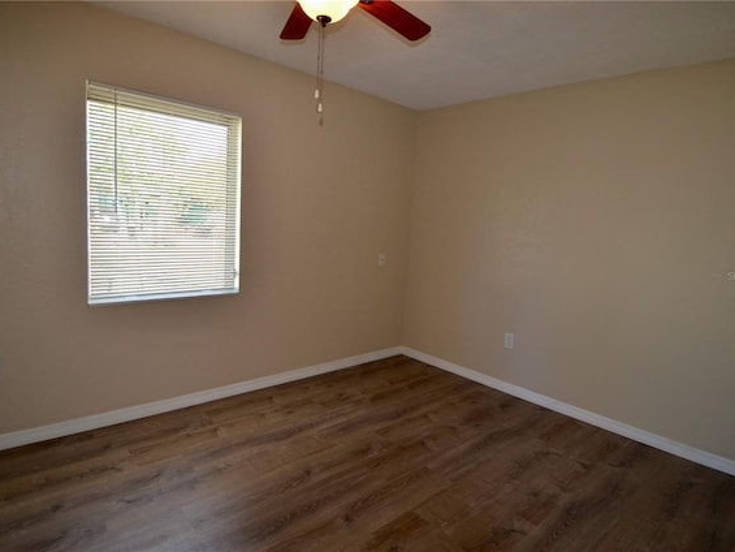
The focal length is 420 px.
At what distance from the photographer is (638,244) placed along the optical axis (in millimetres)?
2871

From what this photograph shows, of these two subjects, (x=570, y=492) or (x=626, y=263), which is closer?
(x=570, y=492)

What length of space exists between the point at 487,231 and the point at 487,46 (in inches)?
61.5

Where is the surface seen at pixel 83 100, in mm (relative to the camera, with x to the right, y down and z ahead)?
(-1636, -1009, 2354)

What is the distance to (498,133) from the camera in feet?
11.8

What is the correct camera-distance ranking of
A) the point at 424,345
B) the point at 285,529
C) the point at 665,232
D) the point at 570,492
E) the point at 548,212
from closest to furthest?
the point at 285,529, the point at 570,492, the point at 665,232, the point at 548,212, the point at 424,345

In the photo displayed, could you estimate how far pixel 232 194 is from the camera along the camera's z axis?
9.96 ft

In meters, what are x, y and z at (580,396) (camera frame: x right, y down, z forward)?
(1.61, 0.91, 3.18)

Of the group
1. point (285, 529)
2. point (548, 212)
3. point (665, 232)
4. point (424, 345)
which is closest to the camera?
point (285, 529)

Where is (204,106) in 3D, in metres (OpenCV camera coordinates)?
(-1.11, -1.16, 2.80)

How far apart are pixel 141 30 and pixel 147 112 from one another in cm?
49

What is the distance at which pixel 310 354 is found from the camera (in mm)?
3670

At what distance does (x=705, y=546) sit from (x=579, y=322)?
59.6 inches

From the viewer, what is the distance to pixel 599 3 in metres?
2.05

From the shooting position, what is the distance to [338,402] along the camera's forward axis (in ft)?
10.4

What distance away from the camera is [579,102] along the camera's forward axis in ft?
10.2

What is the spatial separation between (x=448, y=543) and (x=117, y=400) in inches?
85.5

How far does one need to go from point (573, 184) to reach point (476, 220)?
854mm

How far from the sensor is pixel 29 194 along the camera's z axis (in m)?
2.26

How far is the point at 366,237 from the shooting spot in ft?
13.0

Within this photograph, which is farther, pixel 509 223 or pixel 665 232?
pixel 509 223

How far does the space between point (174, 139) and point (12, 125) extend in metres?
0.83
